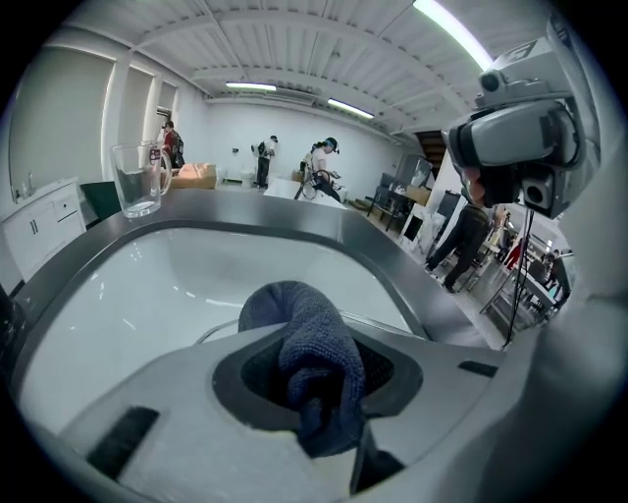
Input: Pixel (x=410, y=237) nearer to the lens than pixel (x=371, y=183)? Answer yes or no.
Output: Yes
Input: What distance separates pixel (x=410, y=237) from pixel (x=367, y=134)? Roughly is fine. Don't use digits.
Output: Three hundred eighty centimetres
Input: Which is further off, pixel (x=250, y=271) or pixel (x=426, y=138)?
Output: Pixel (x=426, y=138)
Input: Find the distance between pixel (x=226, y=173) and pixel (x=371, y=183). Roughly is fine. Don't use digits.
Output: Four hundred ninety-four centimetres
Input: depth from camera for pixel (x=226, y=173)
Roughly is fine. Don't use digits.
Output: Three hundred ninety-six centimetres
